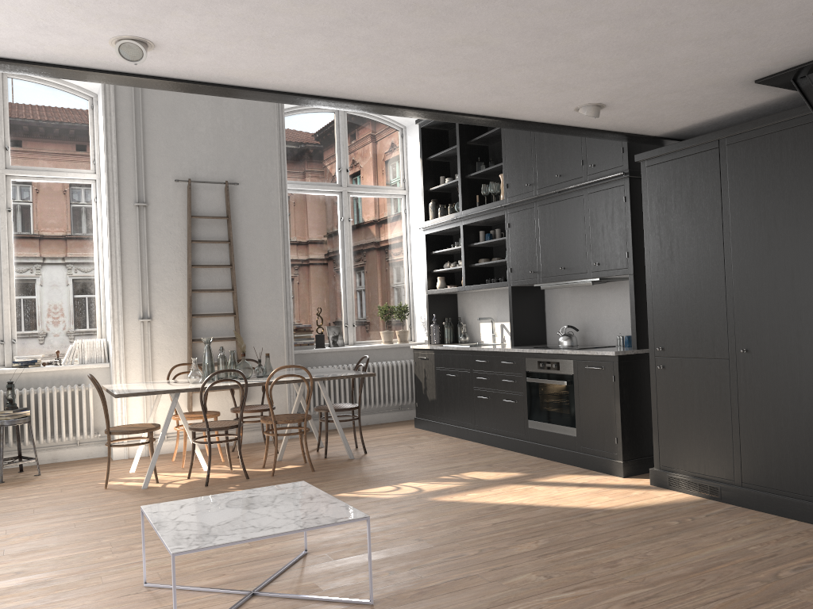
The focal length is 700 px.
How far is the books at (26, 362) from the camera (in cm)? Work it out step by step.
Endpoints: (13, 363), (40, 361)
Physical span: about 26.3 cm
Span in the image = sqrt((40 - 13)^2 + (363 - 361)^2) = 27 px
Distance = focal length * physical span / span in the image = 700 * 26.3 / 27 = 681.9 cm
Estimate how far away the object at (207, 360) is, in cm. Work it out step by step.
Endpoints: (206, 337), (209, 375)
Physical span: about 34.4 cm
Span in the image = sqrt((209 - 206)^2 + (375 - 337)^2) = 38 px
Distance = focal length * physical span / span in the image = 700 * 34.4 / 38 = 633.7 cm
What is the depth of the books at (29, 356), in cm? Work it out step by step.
Endpoints: (13, 357), (43, 356)
Physical span: about 29.2 cm
Span in the image = sqrt((43 - 13)^2 + (357 - 356)^2) = 30 px
Distance = focal length * physical span / span in the image = 700 * 29.2 / 30 = 681.3 cm
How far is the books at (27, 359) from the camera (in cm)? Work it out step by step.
Endpoints: (13, 359), (41, 358)
Physical span: about 26.9 cm
Span in the image = sqrt((41 - 13)^2 + (359 - 358)^2) = 28 px
Distance = focal length * physical span / span in the image = 700 * 26.9 / 28 = 672.5 cm
